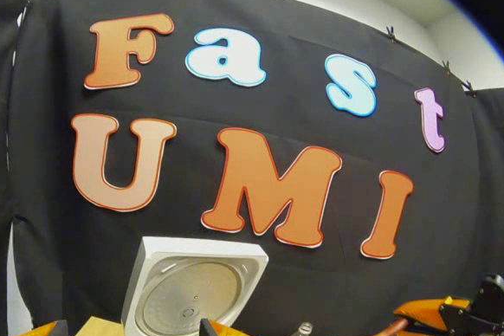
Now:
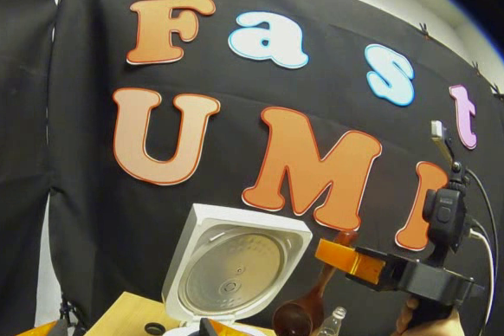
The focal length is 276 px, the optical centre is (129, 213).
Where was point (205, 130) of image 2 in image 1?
[162, 155]
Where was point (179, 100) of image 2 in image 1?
[136, 125]
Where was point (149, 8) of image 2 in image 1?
[108, 28]
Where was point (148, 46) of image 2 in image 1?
[105, 69]
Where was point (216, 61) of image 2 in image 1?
[173, 82]
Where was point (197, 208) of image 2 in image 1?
[146, 242]
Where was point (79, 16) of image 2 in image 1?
[40, 38]
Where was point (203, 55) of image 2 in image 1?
[160, 77]
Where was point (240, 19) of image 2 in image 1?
[198, 37]
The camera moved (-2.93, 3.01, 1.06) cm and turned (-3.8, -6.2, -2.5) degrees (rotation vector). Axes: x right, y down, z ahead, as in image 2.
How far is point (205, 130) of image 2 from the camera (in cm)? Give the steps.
In image 1: (162, 155)
Lens distortion: too large to triangulate
Depth by eye ≈ 71.1 cm
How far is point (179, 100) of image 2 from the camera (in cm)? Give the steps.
In image 1: (136, 125)
Lens distortion: too large to triangulate
Depth by eye ≈ 72.0 cm
